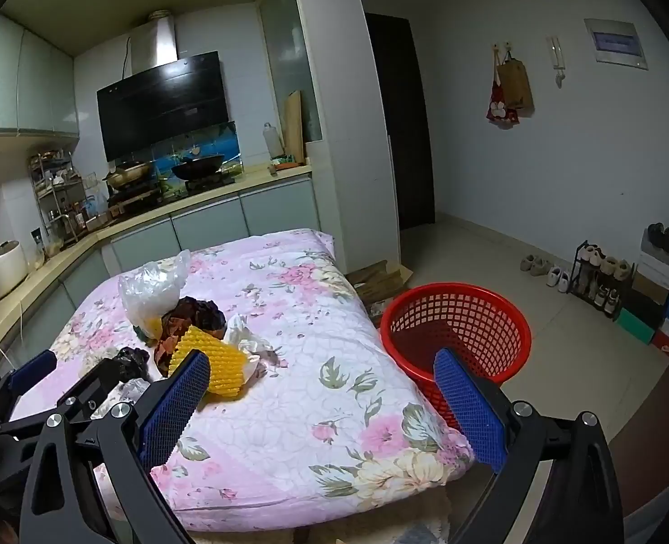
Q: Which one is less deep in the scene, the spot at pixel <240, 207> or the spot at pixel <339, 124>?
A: The spot at pixel <339, 124>
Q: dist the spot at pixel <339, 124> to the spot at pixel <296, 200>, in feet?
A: About 1.6 feet
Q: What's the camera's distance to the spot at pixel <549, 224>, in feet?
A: About 4.9 feet
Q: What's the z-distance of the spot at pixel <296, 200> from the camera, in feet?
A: About 4.6 feet
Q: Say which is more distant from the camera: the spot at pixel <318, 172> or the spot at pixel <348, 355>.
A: The spot at pixel <318, 172>
